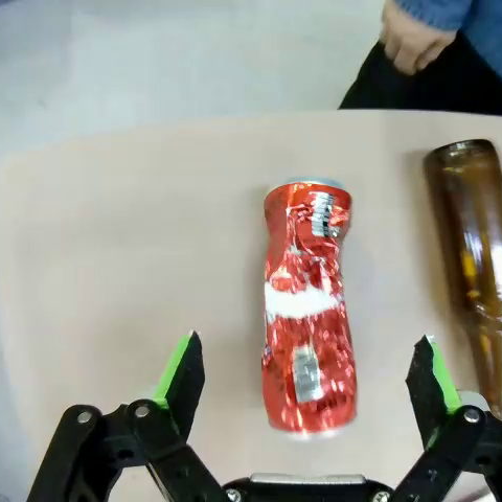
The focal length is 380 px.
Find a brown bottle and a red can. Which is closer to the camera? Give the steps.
Brown bottle: pixel (462, 169), depth ≈ 21.1 cm
Red can: pixel (310, 382), depth ≈ 18.6 cm
Comparison: 18.6 < 21.1
Closer: red can
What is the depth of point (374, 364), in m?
0.243
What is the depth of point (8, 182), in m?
0.213
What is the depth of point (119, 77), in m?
1.076
